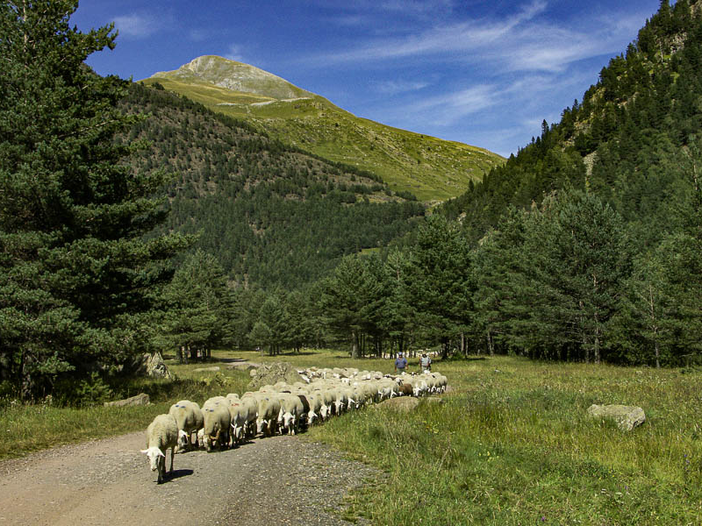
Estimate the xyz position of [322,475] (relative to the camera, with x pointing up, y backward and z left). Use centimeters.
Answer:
(-420, -832, 56)

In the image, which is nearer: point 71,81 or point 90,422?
point 90,422

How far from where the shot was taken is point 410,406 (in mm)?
14343

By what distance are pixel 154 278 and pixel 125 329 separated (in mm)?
3344

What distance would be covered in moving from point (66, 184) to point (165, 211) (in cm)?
359

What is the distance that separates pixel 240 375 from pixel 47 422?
61.3 feet

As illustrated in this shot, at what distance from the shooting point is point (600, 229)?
33.5 metres

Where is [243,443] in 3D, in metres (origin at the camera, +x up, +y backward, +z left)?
(-4.84, -11.37, 2.87)

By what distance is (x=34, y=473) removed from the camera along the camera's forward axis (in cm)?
829

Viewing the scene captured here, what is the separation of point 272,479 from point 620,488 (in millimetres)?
6059

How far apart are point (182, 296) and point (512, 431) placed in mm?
46638

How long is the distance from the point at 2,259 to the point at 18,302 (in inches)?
67.0

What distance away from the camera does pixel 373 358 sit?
2334 inches

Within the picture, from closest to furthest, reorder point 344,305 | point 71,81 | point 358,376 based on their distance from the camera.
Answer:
point 71,81
point 358,376
point 344,305

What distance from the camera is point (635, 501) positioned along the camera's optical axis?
20.4 ft

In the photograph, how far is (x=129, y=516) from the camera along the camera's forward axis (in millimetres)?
6212

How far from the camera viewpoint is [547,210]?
7121 centimetres

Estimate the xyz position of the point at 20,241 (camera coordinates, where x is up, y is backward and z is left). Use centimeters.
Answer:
(71, -1425, 1091)

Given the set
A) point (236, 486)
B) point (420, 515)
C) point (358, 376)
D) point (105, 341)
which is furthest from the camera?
point (358, 376)

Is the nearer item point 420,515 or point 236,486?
point 420,515

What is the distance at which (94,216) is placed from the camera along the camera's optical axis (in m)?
15.9

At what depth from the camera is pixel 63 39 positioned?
1758 cm

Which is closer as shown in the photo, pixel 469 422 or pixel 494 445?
pixel 494 445
